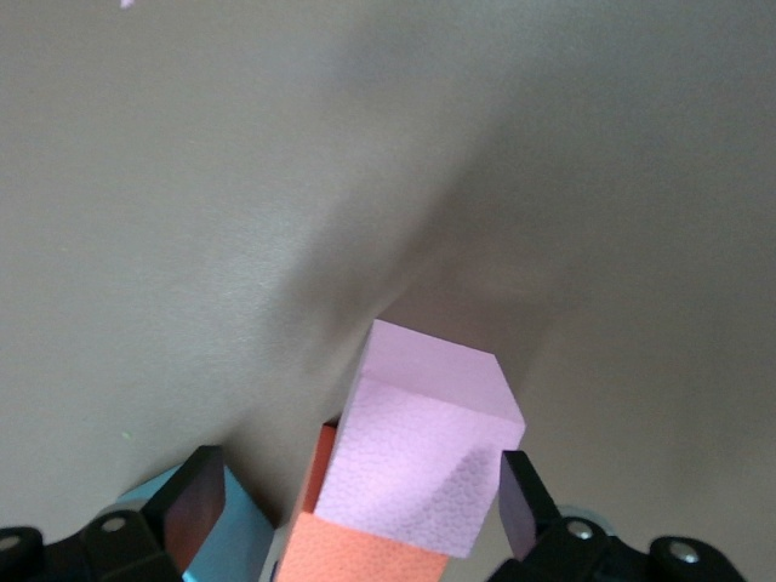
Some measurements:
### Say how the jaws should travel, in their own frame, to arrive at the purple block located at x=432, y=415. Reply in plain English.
The displacement from the fingertips to the purple block located at x=432, y=415 in the end-effector frame is 2.4 cm right, 2.2 cm up and 0.2 cm back.

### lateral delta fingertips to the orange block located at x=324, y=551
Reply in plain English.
The side offset from the fingertips to the orange block located at x=324, y=551 works out to 1.5 cm left.

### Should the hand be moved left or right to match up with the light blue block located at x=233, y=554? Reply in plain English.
In the photo, the light blue block located at x=233, y=554 is found to the left of the gripper.

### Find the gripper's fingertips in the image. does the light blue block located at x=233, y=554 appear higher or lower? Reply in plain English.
In the image, the light blue block located at x=233, y=554 appears lower than the gripper's fingertips.

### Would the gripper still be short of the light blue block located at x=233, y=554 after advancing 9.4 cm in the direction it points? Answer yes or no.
No

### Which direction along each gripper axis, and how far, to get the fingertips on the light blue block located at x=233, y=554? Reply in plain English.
The fingertips will meet the light blue block located at x=233, y=554 after a gripper-frame move of 6.2 cm left, 6.0 cm down and 4.3 cm forward.

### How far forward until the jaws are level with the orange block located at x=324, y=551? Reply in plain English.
Along the tool axis, the orange block located at x=324, y=551 sits beyond the tool tip by 0.7 cm.

